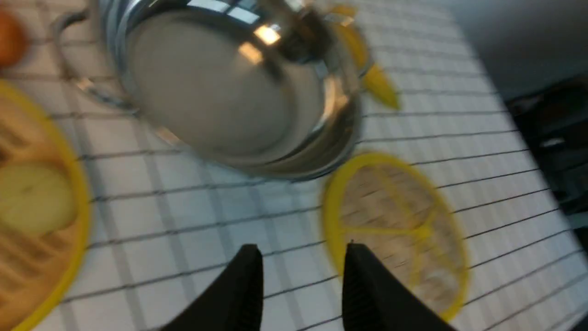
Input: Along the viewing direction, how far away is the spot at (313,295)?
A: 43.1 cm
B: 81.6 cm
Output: A
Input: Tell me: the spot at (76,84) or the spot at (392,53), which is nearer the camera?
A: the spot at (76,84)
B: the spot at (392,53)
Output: A
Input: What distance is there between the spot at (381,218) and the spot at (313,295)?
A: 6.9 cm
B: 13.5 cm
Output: B
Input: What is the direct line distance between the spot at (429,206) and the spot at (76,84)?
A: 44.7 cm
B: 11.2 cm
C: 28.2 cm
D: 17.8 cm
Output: A
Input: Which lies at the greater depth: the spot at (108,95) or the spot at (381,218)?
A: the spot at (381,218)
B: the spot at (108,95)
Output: A
